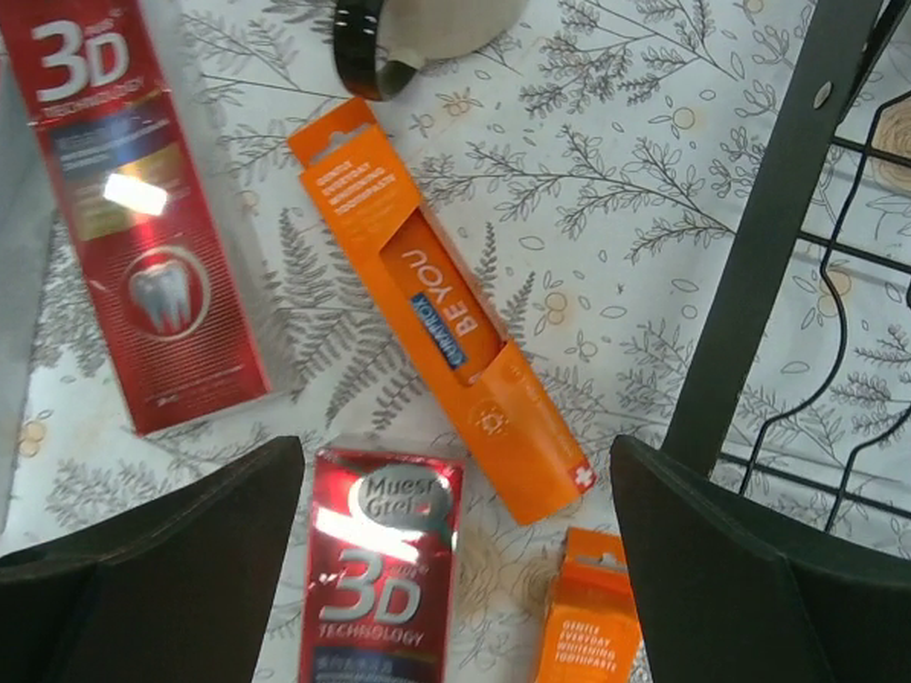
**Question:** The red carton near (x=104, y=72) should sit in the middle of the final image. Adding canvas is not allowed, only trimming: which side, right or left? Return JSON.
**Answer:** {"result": "right"}

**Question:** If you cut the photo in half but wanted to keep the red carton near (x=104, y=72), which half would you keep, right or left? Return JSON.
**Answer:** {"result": "left"}

